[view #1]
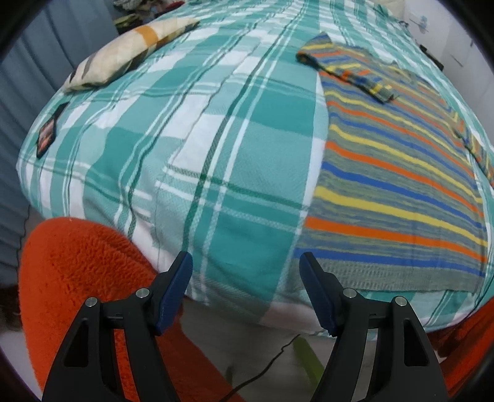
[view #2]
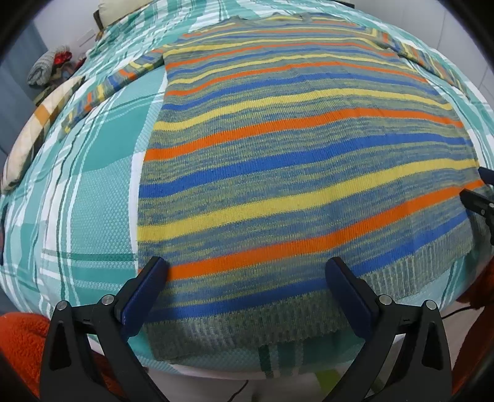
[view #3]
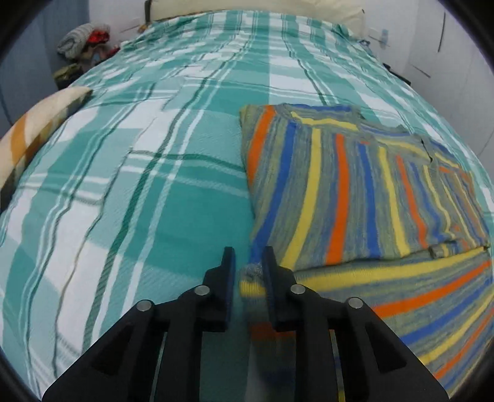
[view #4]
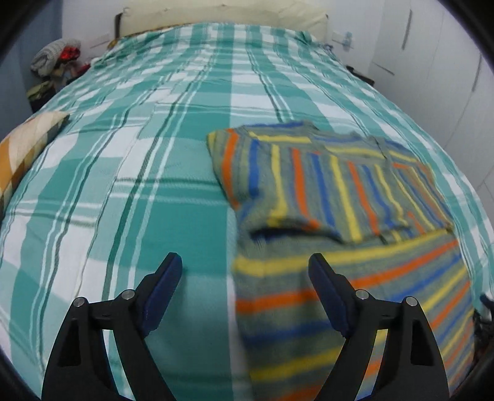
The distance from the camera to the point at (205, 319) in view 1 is 57 cm.
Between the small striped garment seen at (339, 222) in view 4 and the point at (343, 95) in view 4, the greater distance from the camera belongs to the point at (343, 95) in view 4.
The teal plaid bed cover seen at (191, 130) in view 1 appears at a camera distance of 20 cm.
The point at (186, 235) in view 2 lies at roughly 10 cm from the camera.
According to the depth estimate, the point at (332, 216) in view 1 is 16 cm from the camera.
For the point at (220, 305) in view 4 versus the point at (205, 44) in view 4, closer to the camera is the point at (220, 305) in view 4.
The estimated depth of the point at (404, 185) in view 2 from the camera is 9 cm.
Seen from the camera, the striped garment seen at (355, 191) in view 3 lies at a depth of 13 cm.
